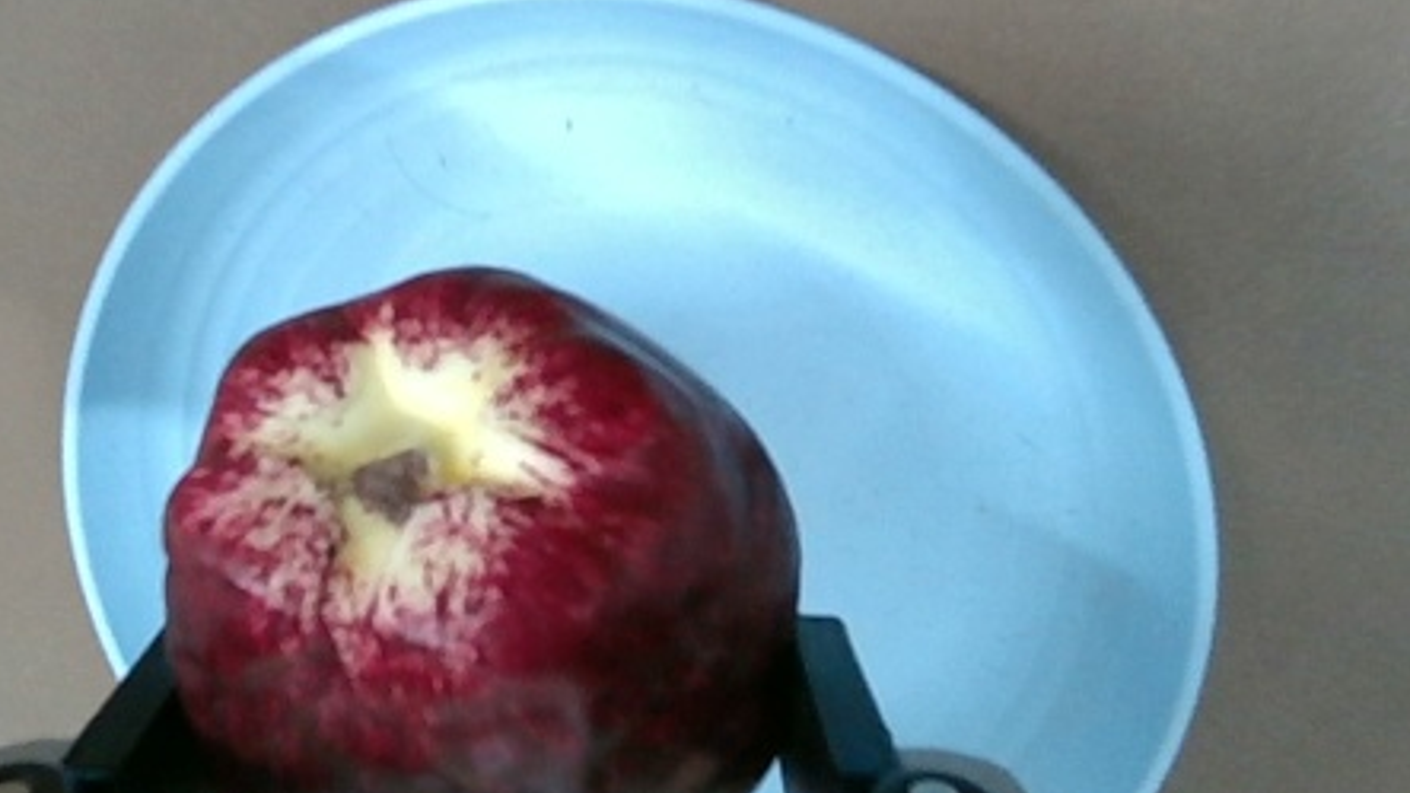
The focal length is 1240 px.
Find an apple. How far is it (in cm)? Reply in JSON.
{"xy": [485, 597], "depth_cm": 10.8}
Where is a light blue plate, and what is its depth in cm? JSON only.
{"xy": [689, 157], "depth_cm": 20.0}
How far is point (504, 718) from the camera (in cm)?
10.8
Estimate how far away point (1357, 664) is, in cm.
21.3
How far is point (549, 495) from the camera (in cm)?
11.1
